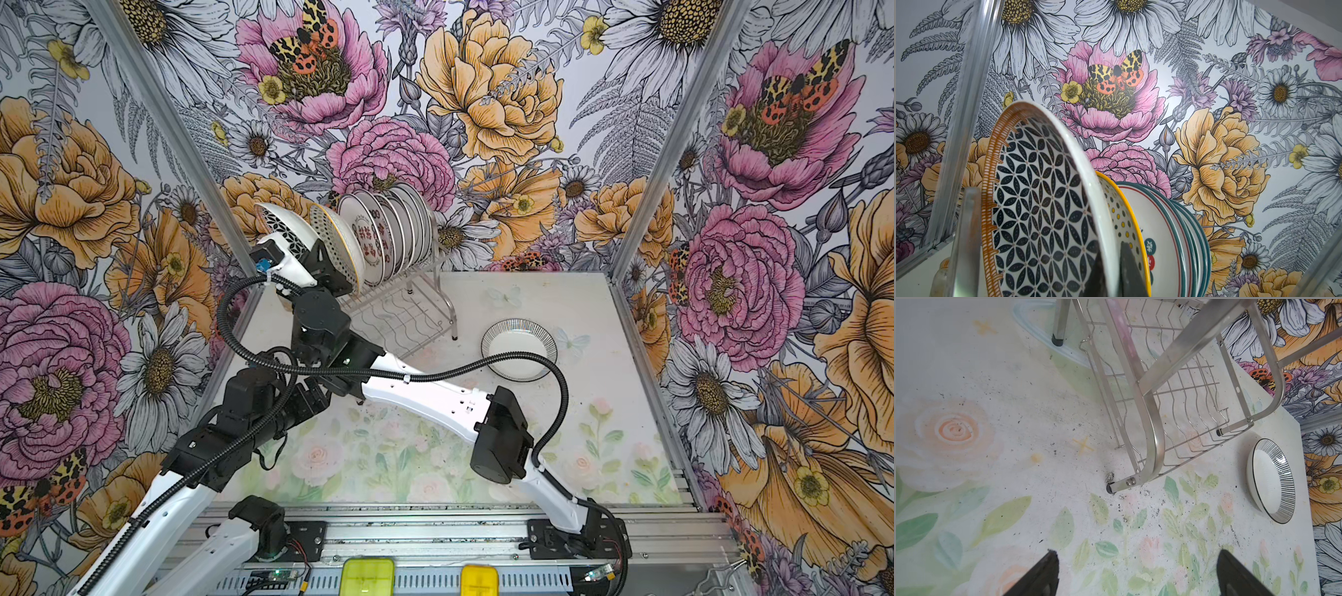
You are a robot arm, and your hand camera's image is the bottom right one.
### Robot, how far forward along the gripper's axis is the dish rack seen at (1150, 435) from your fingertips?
8.4 centimeters

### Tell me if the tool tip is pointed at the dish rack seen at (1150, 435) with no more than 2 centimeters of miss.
no

